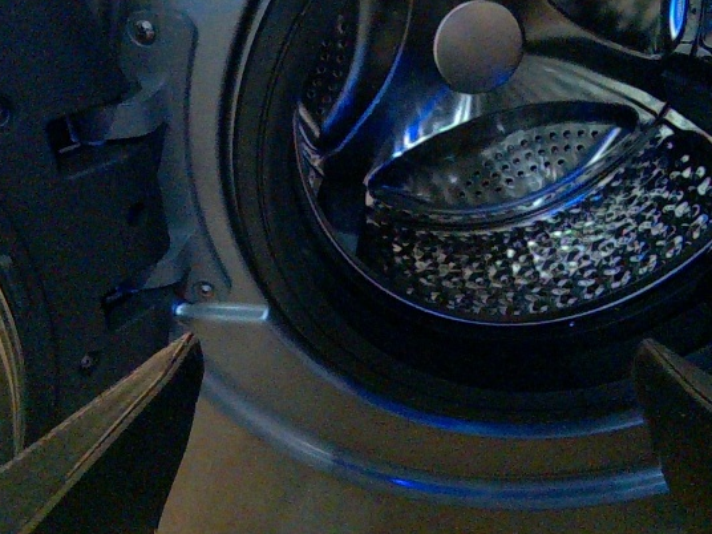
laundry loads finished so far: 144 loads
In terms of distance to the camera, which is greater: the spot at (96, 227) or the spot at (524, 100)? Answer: The spot at (524, 100).
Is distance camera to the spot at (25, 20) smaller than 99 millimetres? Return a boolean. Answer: False
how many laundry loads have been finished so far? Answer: 144 loads have been finished so far.
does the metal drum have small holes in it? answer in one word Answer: yes
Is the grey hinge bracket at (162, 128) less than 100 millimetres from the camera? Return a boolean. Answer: False
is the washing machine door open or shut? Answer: open
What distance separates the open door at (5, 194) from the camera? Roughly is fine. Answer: 187 millimetres.
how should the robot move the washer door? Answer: swing it gently around its hinge and don't force it past where it stops.
